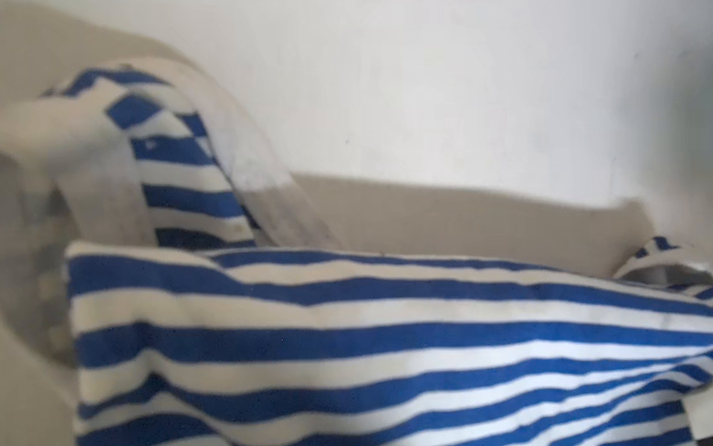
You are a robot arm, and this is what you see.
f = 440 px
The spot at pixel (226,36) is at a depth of 0.092 m.
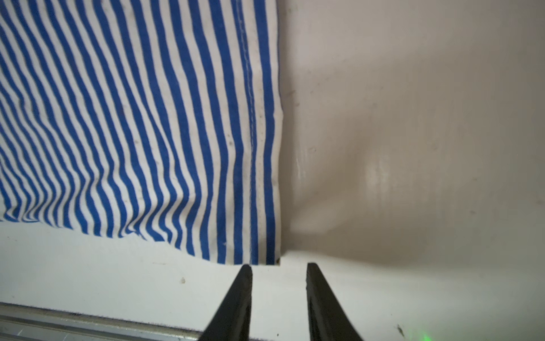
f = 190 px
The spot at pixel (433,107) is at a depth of 0.075 m.
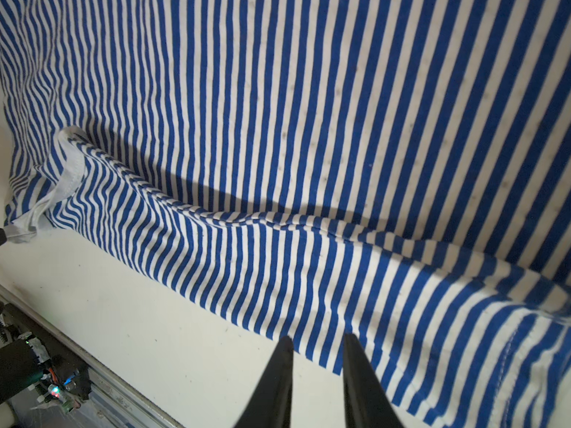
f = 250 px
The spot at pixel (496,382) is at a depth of 0.118 m.
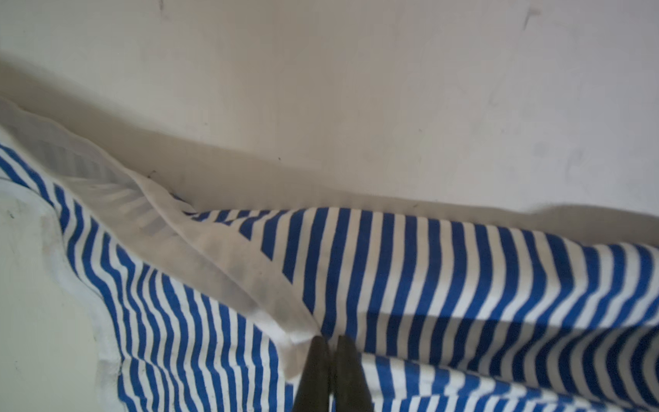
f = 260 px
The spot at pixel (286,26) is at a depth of 0.100 m.
